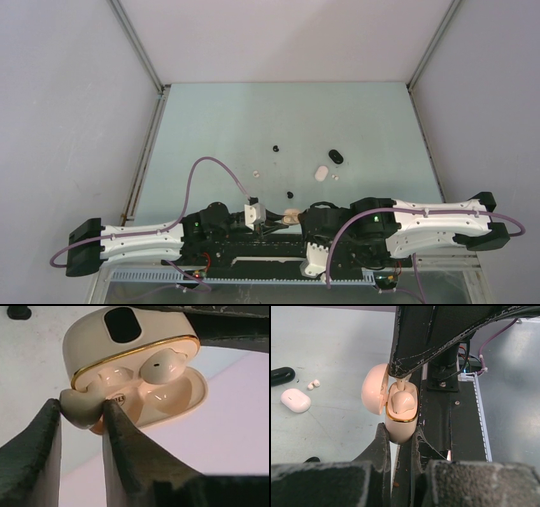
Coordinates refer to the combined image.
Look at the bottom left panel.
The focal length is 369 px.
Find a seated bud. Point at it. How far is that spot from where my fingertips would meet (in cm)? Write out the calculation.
Where the fingertips would meet: pixel (80, 403), depth ≈ 14.9 cm
Seated bud: pixel (162, 365), depth ≈ 14.2 cm
Forward = object depth - fingertip depth = 14.2 - 14.9 = -0.7 cm
Right of the fingertips ≈ 3.2 cm
Down from the fingertips ≈ -1.6 cm
Distance = sqrt(forward^2 + right^2 + down^2) = sqrt((-0.7)^2 + 3.2^2 + (-1.6)^2) = 3.6 cm
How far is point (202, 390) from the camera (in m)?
0.153
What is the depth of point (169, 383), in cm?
15.3
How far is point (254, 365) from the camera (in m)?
0.939
